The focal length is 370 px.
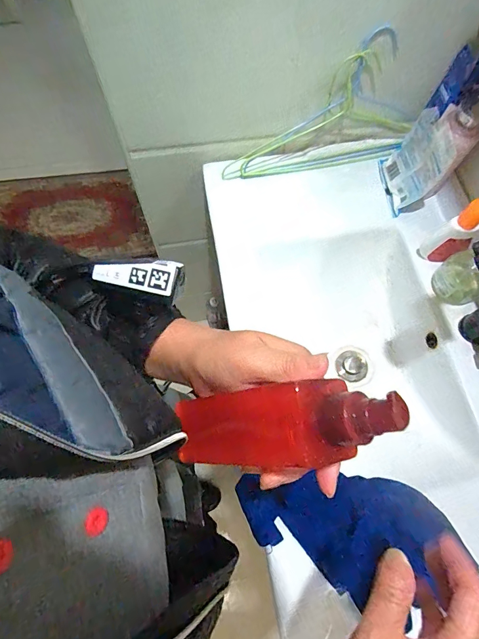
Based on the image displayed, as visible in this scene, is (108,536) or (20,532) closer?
(20,532)

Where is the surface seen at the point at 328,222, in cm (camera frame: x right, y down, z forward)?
(18.4, -20.0, 76.7)

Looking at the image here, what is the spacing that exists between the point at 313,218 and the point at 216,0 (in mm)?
388

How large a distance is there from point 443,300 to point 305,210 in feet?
1.019

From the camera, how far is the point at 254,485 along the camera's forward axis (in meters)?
0.510

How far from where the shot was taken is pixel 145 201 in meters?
0.797

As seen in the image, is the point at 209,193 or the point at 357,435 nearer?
the point at 357,435

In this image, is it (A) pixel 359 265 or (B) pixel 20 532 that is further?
(A) pixel 359 265

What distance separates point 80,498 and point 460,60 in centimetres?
74.8

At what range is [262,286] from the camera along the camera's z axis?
80.4 cm

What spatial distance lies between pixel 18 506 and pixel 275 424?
12.6 centimetres

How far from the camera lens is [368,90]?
631mm

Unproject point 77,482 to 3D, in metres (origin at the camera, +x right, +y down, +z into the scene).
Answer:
(-0.081, 0.081, 0.185)

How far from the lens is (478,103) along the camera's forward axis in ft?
1.873

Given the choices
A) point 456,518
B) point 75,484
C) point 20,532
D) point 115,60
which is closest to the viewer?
point 20,532

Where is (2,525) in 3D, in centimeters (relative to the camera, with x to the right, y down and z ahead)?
(-9.9, 8.6, 15.6)

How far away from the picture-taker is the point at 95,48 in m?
0.618

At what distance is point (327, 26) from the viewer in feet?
1.846

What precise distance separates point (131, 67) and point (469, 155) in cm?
58.3

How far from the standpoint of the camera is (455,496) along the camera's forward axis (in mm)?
537

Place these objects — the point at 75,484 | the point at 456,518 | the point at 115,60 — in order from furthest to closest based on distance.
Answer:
the point at 115,60
the point at 456,518
the point at 75,484

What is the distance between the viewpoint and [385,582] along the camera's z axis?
0.787 ft

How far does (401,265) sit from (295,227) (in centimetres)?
21.7
